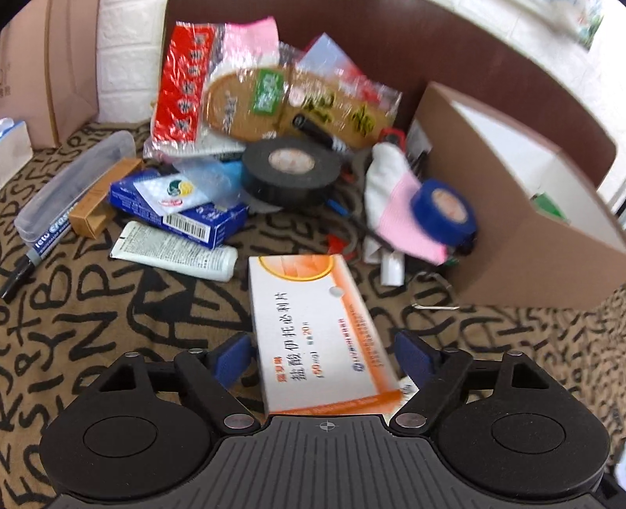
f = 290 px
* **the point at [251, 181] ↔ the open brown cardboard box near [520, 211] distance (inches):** 8
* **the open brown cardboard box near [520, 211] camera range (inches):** 7
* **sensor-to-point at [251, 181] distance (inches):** 8
